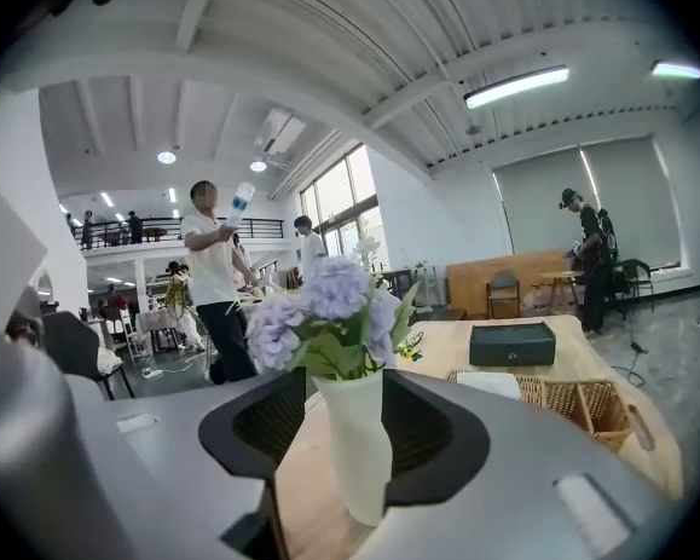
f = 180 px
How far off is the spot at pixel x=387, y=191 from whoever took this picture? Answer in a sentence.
The estimated depth of the spot at pixel x=387, y=191 from the camera is 12.7 ft.
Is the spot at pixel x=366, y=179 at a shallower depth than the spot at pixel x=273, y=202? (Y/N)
Y
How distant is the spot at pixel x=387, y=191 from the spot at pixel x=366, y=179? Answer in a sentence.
The direct distance between the spot at pixel x=366, y=179 and the spot at pixel x=387, y=191 works out to 3.8 ft.
